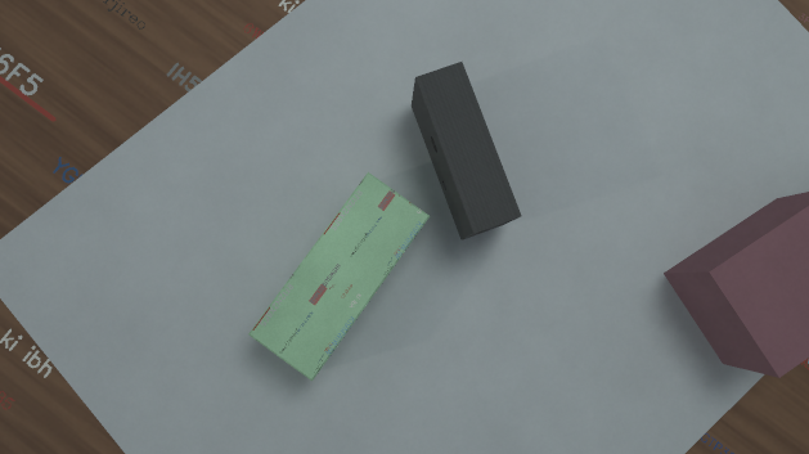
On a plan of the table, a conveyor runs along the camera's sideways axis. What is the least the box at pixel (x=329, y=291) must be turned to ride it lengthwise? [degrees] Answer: 54 degrees
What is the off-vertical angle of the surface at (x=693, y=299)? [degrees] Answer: 0 degrees
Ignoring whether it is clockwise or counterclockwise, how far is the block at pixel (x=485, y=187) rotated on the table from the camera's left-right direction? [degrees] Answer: 70 degrees
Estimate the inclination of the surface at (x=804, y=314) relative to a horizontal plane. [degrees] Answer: 0 degrees
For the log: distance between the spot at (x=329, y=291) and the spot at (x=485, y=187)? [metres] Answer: 0.09 m
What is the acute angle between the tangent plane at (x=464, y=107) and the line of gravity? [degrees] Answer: 90 degrees
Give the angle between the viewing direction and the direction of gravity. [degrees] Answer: 6 degrees
